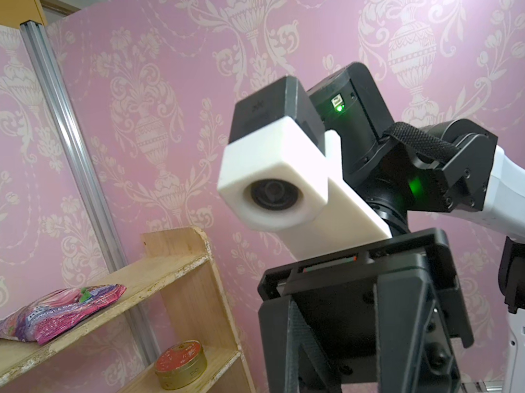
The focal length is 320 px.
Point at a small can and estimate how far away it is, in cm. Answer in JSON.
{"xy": [180, 367], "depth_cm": 62.6}
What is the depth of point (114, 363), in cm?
79.5
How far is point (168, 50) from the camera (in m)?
0.67
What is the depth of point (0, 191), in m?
0.61
